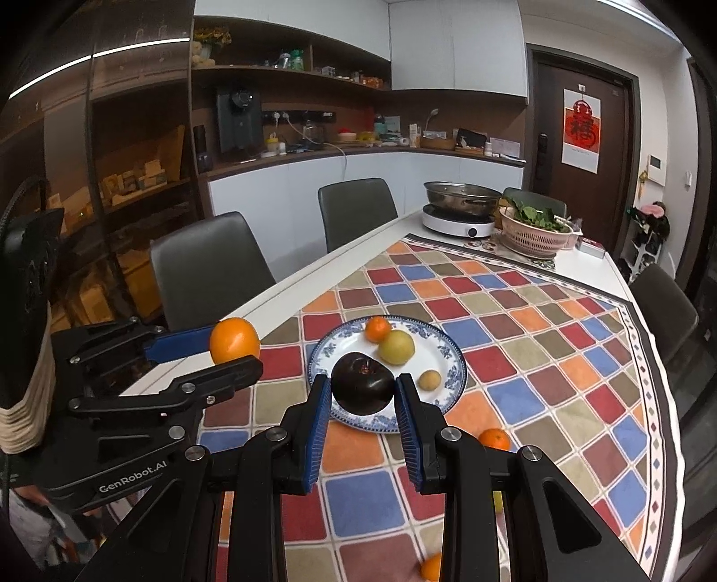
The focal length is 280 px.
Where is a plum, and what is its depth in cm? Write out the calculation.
Location: (363, 383)
Opposite edges: (331, 371), (391, 400)
Size in the image = √((391 − 331)² + (400 − 371)²) = 67 px
Physical size ≈ 2.9 cm
Depth = focal length × physical size / size in the image = 280 × 2.9 / 67 = 12.1 cm
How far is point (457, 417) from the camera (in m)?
0.306
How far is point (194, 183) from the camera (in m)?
0.833
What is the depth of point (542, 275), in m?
0.612
